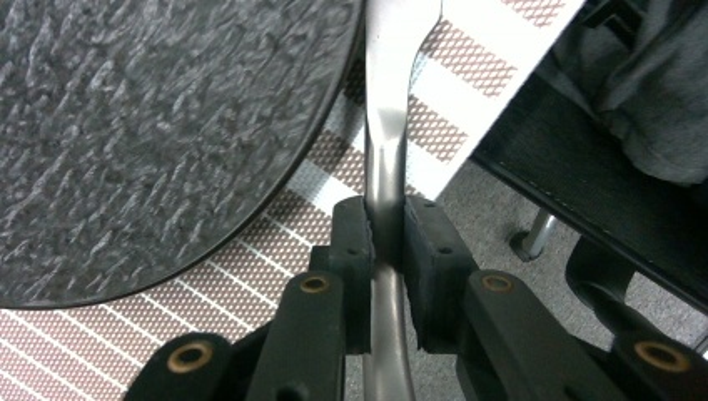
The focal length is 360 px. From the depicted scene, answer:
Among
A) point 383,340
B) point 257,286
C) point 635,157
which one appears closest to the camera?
point 383,340

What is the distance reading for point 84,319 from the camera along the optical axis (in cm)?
13.3

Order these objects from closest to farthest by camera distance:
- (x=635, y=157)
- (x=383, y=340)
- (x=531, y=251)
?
(x=383, y=340)
(x=635, y=157)
(x=531, y=251)

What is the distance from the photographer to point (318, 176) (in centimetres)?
11.6

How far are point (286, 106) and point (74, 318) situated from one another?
4.59 inches

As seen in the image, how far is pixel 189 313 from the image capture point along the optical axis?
12.9 centimetres

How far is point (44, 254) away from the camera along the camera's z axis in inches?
4.24

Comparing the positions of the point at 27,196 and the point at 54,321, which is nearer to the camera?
the point at 27,196

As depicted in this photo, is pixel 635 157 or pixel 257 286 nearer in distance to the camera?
pixel 257 286

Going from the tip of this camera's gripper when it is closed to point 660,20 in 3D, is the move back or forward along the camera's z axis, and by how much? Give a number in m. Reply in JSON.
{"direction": "forward", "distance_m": 0.066}

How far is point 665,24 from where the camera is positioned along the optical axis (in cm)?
17.9

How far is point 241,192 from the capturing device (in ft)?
0.317

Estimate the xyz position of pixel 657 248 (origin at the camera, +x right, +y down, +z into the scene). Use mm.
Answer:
(225, 35, 267)

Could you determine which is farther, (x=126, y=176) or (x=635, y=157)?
(x=635, y=157)

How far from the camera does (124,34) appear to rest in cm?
10.2

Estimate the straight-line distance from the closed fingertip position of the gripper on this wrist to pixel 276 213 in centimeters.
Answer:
3.6

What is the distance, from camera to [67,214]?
107 millimetres

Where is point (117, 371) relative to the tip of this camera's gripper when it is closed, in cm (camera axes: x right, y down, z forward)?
(-9.9, 5.7, 2.2)

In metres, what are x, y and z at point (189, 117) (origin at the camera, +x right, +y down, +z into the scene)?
(-0.046, -0.023, 0.101)

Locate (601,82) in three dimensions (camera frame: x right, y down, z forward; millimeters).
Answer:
(158, -75, 229)

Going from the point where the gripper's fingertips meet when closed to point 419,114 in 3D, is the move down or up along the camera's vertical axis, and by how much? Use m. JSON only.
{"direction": "up", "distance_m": 0.033}

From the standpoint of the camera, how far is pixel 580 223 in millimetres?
271

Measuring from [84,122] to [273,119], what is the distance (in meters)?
0.061

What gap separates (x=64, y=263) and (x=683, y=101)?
0.938 ft

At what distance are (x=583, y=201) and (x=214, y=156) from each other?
267 mm

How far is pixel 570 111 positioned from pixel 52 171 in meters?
0.294

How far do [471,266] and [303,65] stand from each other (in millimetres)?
63
